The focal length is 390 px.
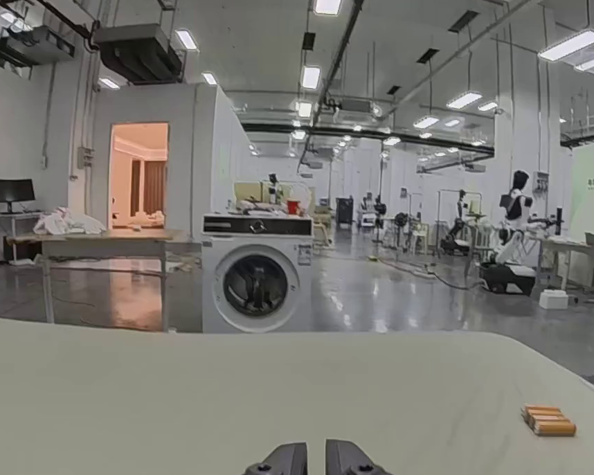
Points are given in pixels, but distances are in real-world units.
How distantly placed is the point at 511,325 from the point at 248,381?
3.117 meters

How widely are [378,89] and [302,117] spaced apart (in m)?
2.442

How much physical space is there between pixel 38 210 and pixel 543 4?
962.0cm

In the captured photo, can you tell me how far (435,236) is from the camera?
7.734 meters

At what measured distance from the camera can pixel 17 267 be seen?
191.30 inches

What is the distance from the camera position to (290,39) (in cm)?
850.8

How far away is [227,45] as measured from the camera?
338.24 inches

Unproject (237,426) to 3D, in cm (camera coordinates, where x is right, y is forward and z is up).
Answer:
(-9.3, 54.4, -28.3)

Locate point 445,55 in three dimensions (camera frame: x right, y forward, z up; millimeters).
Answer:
(3506, 8524, 4491)

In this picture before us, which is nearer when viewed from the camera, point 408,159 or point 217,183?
point 217,183

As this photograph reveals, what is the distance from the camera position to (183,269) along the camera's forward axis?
212.56 inches

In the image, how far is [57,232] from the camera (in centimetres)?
197.4

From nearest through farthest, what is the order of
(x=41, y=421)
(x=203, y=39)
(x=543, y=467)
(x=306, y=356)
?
(x=543, y=467) → (x=41, y=421) → (x=306, y=356) → (x=203, y=39)

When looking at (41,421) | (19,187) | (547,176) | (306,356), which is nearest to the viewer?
(41,421)

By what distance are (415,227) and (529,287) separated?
3565 millimetres

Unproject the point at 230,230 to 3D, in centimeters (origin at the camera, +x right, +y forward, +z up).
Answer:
(-34.9, 203.7, 3.7)

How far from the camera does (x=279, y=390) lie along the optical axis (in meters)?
0.672

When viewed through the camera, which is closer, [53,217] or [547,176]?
[53,217]

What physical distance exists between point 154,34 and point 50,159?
8.948 ft

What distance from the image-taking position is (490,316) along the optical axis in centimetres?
341.2

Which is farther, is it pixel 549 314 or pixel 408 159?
pixel 408 159

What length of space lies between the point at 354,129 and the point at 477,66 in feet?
10.265

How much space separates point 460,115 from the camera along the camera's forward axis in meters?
8.164
